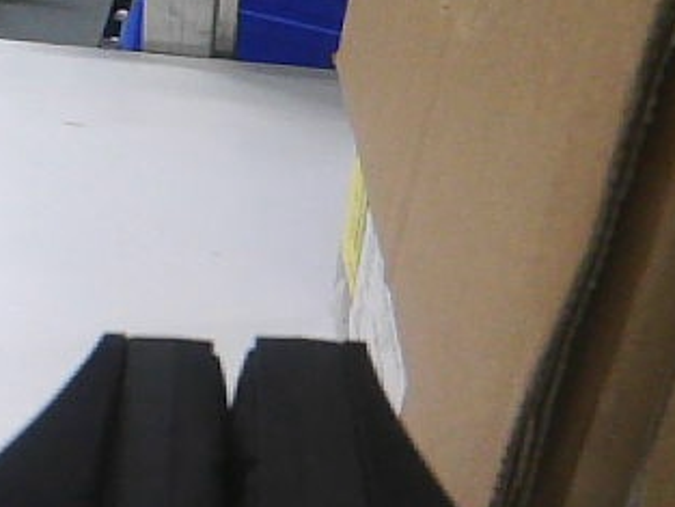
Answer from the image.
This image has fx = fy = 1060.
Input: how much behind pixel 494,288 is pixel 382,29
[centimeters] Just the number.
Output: 11.8
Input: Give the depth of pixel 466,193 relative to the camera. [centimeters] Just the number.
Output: 20.1
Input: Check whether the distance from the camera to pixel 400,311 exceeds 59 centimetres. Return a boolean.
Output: False
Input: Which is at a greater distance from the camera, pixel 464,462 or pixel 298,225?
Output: pixel 298,225
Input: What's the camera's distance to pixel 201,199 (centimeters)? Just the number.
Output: 51.8
